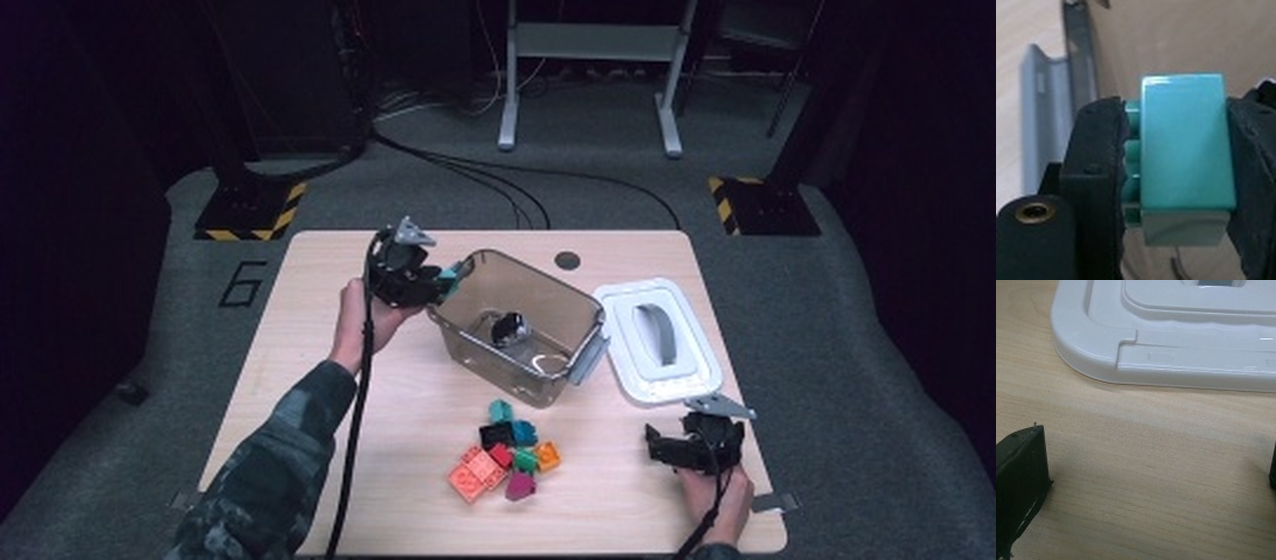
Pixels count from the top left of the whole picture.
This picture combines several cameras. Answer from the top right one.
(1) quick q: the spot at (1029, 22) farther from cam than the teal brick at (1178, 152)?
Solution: Yes
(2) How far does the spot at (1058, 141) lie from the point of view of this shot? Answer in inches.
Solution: 7.4 in
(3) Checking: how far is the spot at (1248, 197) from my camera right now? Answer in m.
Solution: 0.088 m
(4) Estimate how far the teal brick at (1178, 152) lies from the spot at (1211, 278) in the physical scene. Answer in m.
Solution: 0.180 m
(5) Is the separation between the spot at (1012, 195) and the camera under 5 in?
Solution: No
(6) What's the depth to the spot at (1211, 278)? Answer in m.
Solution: 0.261 m
